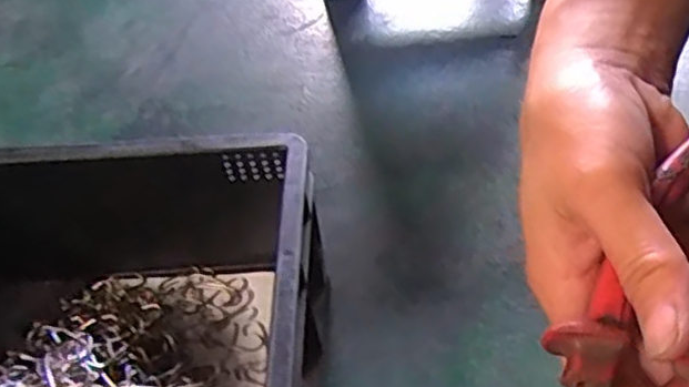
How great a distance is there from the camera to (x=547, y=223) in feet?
0.751

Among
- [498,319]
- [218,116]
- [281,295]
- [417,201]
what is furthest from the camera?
[218,116]

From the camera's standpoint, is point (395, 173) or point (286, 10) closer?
point (395, 173)

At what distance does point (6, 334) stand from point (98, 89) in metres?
0.250

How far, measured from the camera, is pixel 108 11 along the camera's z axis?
808 mm

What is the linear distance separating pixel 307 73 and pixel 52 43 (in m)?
0.252

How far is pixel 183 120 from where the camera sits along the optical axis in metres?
0.690

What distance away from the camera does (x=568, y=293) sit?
0.224 m

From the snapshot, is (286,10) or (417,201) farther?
(286,10)

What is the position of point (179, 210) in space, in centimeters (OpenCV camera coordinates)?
(-11.5, 1.3, 58.1)

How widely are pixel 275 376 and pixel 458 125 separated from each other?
344 mm

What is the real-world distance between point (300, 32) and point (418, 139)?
0.180 m

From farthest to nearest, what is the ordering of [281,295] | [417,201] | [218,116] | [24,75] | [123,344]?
[24,75]
[218,116]
[417,201]
[123,344]
[281,295]

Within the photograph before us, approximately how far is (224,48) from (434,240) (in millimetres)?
291

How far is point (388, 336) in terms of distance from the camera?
0.526 meters

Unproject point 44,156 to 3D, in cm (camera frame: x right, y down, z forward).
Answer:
(-17.2, -2.1, 49.1)

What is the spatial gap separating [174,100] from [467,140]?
26.0 cm

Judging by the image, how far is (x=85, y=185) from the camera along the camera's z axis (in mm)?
550

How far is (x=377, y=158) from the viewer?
63.4 centimetres

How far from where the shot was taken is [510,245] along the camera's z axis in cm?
55.9

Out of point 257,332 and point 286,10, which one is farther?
point 286,10

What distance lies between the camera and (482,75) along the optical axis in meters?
0.679

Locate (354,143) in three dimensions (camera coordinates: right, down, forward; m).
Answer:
(0.011, -0.042, 0.652)
